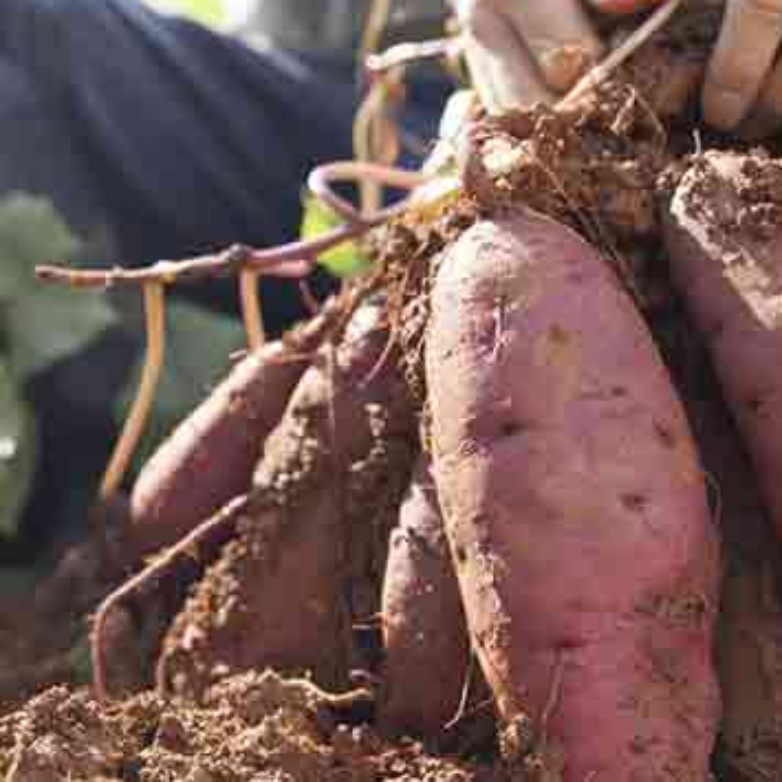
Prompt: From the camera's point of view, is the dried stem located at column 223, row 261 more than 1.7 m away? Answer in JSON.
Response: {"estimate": false}

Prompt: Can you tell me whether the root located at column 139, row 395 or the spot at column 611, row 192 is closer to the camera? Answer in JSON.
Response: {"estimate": "spot at column 611, row 192"}

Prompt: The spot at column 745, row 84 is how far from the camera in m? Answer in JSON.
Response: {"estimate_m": 0.799}

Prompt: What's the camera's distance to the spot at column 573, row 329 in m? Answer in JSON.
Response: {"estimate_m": 0.741}

